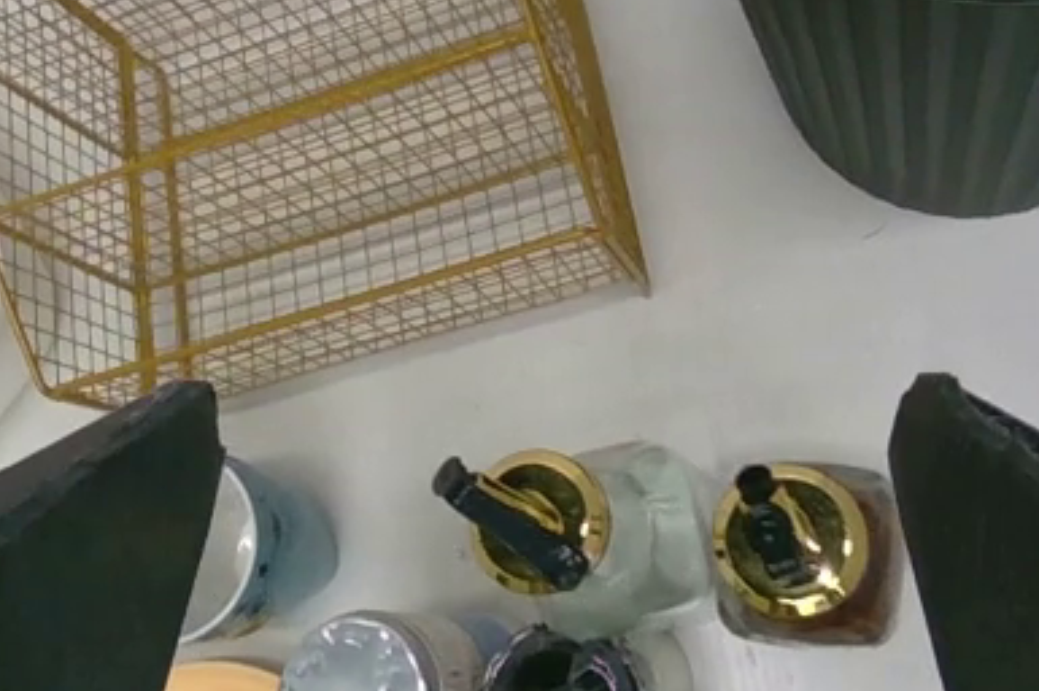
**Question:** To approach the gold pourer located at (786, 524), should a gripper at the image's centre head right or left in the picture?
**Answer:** Right

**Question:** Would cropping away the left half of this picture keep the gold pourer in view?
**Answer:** Yes

